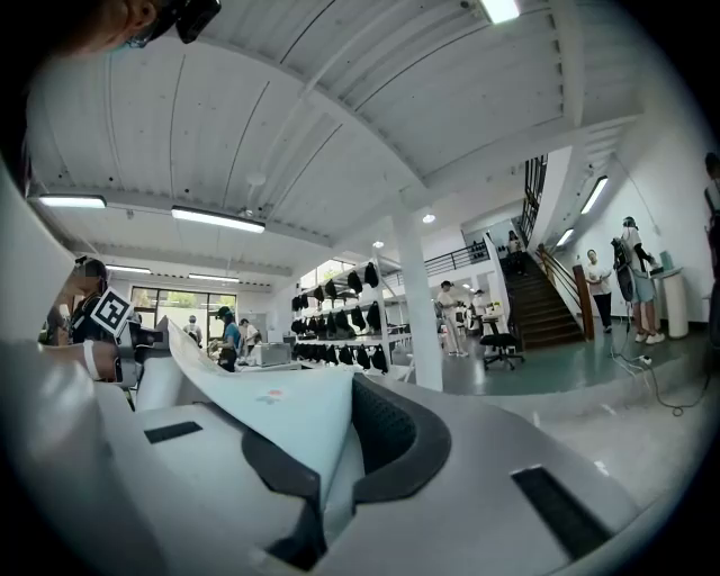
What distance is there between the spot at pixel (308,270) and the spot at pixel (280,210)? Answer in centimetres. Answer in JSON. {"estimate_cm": 179.6}
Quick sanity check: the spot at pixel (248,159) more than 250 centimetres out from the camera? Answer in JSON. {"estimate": false}
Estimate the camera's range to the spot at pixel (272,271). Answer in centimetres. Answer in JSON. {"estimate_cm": 404.7}
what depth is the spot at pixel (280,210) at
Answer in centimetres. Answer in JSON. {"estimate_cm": 221.3}
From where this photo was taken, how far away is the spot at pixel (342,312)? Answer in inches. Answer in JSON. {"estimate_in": 78.2}
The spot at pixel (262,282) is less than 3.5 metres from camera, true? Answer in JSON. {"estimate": false}
